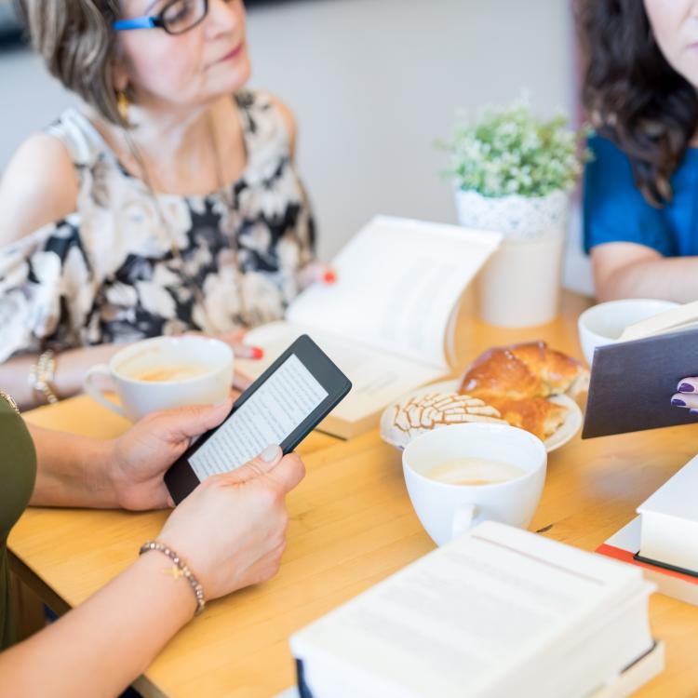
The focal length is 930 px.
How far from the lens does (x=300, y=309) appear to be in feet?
4.64

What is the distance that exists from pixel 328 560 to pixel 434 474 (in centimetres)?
12

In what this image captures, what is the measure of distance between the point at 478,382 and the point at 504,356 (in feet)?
0.14

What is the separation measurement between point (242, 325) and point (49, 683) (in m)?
1.02

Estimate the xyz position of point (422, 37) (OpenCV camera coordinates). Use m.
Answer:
(0.21, -0.90, 2.70)

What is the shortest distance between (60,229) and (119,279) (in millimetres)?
135

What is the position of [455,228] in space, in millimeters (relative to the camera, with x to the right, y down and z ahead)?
(152, -172, 1330)

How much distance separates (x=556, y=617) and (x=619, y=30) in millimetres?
1198

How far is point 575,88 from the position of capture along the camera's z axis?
10.5ft

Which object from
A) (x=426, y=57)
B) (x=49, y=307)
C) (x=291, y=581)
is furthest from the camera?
(x=426, y=57)

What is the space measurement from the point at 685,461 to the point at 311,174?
1844mm

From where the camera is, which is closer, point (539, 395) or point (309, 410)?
point (309, 410)

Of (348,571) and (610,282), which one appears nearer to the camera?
(348,571)

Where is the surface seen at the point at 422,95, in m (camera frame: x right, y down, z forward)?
(0.22, -0.75, 2.76)

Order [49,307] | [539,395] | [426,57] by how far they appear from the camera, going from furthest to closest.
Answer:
[426,57]
[49,307]
[539,395]

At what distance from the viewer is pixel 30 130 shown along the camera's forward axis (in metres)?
2.12

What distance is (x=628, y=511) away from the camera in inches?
34.0

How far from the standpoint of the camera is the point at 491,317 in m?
1.37

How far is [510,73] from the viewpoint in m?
2.96

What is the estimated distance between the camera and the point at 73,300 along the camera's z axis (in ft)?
4.72

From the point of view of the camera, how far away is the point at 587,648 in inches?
22.7

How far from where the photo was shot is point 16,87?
6.77 feet

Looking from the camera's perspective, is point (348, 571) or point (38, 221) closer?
point (348, 571)
